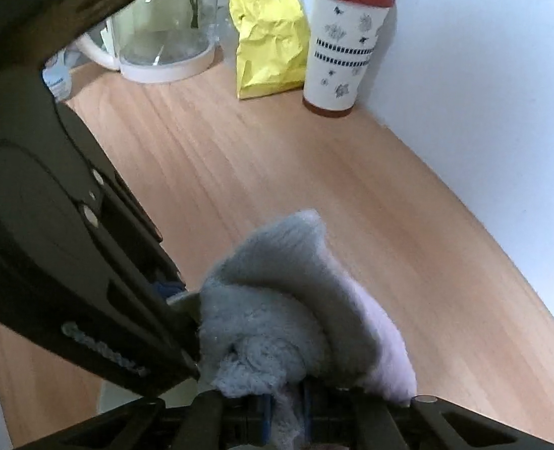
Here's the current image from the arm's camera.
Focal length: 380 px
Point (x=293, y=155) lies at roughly thirty-seven centimetres from the camera.
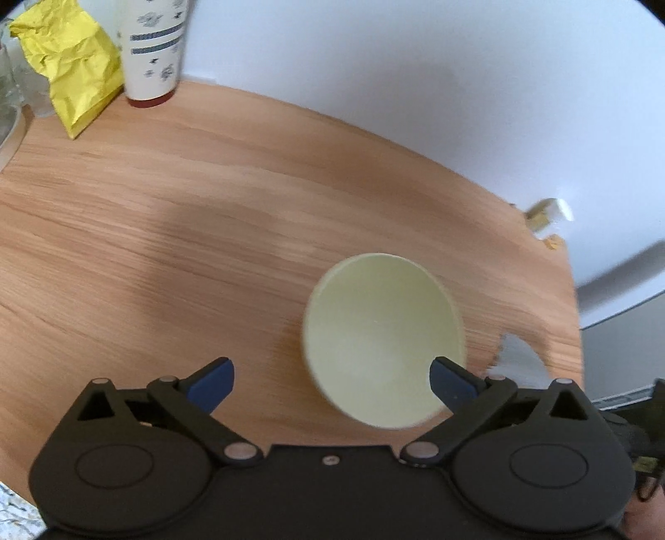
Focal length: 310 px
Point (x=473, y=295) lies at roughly thirty-two centimetres from the camera.
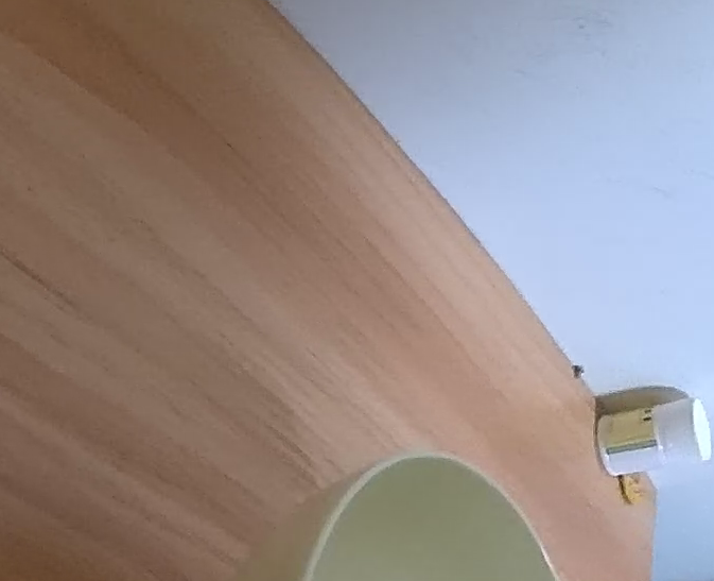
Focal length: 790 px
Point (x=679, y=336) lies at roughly forty-six centimetres from the camera.
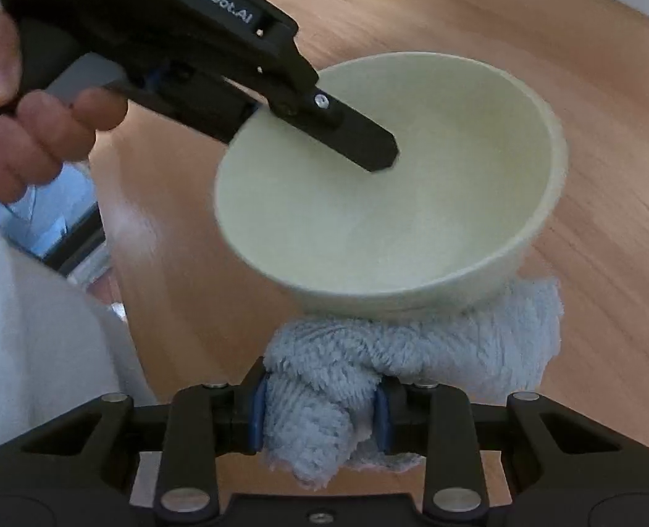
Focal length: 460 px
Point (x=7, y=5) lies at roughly fourteen centimetres from the camera.
